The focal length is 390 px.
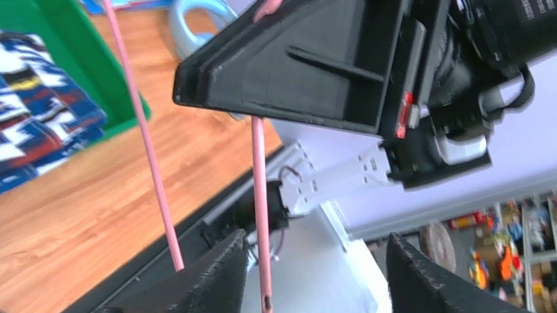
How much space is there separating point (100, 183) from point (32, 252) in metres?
0.131

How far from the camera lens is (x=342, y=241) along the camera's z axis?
100.1 centimetres

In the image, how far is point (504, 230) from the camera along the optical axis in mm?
4650

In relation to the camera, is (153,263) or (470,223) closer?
(153,263)

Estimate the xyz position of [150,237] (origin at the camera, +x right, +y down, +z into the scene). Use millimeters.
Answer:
(-200, 129, 627)

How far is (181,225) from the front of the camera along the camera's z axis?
677 millimetres

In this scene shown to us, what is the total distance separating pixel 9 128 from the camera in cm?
47.0

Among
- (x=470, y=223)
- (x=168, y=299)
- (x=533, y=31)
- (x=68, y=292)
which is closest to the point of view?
(x=168, y=299)

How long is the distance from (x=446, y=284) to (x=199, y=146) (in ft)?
2.327

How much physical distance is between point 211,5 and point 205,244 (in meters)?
0.510

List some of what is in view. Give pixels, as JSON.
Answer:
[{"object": "hanger", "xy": [259, 188]}]

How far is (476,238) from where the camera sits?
437.1cm

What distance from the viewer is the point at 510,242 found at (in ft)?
14.496

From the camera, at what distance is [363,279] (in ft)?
3.334

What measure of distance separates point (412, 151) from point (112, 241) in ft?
1.476

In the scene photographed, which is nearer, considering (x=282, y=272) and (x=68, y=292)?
(x=68, y=292)

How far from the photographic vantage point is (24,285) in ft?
1.598

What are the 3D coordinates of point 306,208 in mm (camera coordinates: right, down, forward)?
(48, 87, 643)
